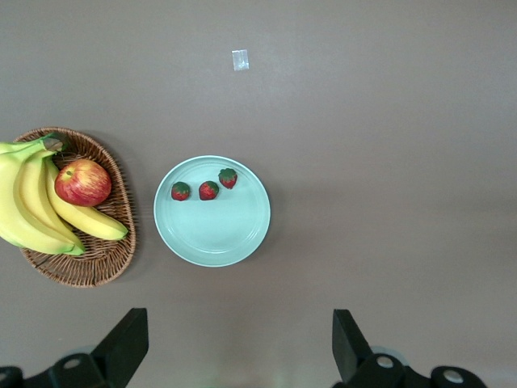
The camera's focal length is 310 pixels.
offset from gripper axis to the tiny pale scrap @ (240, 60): 0.9 inches to the left and 9.9 inches up
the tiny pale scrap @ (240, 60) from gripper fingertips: 17.3 inches
